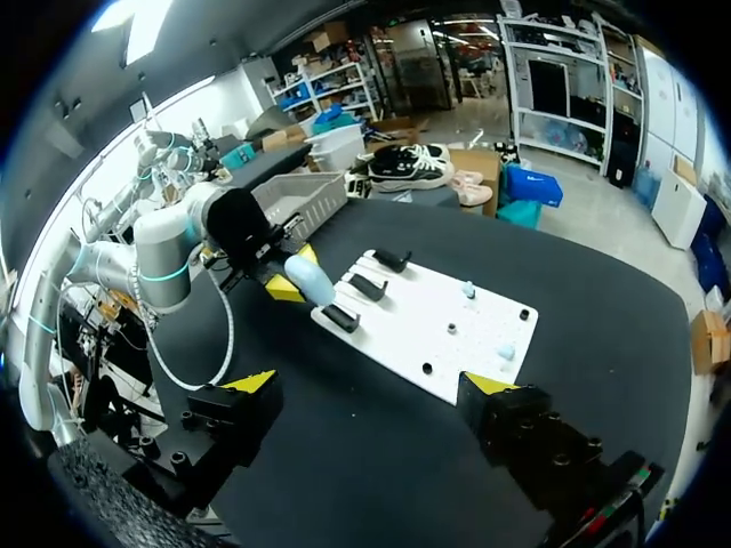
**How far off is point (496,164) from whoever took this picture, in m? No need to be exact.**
Approximately 1.00 metres.

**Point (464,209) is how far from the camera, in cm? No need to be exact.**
Approximately 84 centimetres.

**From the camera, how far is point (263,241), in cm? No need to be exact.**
Approximately 27 centimetres.

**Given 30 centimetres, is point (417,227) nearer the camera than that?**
No.

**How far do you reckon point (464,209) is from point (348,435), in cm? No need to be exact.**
Approximately 85 centimetres.

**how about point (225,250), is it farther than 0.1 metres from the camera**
Yes.

